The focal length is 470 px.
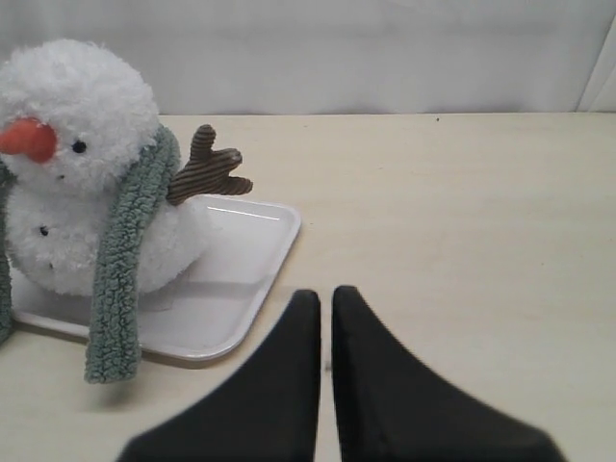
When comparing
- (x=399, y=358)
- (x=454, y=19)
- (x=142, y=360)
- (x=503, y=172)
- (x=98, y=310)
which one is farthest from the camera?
(x=454, y=19)

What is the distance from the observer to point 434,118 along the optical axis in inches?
27.56

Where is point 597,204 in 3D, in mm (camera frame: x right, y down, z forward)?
(305, -8, 503)

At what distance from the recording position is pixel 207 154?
1.063ft

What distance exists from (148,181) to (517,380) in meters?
0.28

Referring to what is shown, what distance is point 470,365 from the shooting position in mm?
333

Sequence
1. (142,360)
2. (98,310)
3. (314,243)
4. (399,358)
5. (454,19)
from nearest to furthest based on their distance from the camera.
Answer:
(399,358) < (98,310) < (142,360) < (314,243) < (454,19)

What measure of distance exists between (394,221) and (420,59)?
0.997ft

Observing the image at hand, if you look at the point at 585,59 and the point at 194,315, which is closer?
the point at 194,315

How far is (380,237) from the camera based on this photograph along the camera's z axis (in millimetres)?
458

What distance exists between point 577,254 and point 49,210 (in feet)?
1.44

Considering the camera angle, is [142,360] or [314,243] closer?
[142,360]

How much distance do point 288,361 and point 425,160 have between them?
1.769ft

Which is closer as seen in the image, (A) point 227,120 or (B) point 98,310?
(B) point 98,310

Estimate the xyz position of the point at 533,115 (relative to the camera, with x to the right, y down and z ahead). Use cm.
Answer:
(33.5, -14.4, 70.9)

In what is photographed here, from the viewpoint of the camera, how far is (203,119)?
2.311 feet

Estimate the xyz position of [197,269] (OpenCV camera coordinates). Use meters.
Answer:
(-0.097, 0.050, 0.420)

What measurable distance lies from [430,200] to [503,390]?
23.5 centimetres

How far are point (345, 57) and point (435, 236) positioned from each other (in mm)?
330

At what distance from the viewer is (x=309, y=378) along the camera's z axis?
7.6 centimetres

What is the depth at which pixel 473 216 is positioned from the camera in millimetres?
488

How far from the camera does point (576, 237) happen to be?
0.46 metres

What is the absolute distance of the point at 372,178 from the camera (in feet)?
1.81
